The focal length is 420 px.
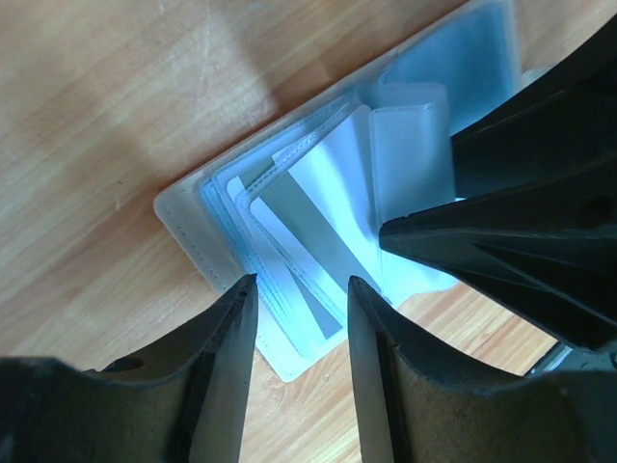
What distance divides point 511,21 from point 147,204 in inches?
6.36

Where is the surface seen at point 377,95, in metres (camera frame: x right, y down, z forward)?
(0.024, -0.048, 0.148)

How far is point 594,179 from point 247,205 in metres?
0.099

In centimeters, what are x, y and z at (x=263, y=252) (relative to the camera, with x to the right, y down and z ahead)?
(-1.7, 0.8, 15.4)

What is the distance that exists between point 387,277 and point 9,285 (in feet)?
0.439

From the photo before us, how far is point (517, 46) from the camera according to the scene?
0.182 meters

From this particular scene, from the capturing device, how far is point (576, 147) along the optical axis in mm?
133

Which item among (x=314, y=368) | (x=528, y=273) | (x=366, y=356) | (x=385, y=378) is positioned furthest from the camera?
(x=314, y=368)

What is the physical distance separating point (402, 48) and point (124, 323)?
14.2 centimetres

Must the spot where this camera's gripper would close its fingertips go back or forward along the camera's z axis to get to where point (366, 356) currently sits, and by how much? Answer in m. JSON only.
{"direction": "back", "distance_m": 0.047}

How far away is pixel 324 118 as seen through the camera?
0.477 ft

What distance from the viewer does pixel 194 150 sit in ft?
0.442

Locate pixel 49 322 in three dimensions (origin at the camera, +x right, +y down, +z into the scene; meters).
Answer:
(-0.084, 0.030, 0.133)

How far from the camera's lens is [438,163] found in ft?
0.491

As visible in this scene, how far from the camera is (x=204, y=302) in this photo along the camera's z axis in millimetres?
157

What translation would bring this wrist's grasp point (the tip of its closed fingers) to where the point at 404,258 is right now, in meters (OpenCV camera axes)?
(0.042, -0.008, 0.023)

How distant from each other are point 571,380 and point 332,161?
0.122m

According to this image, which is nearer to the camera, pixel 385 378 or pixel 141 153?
pixel 385 378

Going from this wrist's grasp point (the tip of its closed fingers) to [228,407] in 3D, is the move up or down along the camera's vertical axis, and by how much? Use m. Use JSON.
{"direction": "down", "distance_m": 0.020}

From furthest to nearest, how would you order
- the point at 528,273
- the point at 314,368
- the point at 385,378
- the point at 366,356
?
the point at 314,368 > the point at 528,273 > the point at 366,356 > the point at 385,378

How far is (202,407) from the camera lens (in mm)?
67

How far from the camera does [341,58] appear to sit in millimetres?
147

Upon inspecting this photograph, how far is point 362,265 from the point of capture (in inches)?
6.69

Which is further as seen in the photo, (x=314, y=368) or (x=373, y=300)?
(x=314, y=368)

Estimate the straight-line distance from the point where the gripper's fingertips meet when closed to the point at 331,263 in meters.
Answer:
0.020

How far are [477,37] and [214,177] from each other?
0.383 ft

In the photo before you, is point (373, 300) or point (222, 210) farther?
point (222, 210)
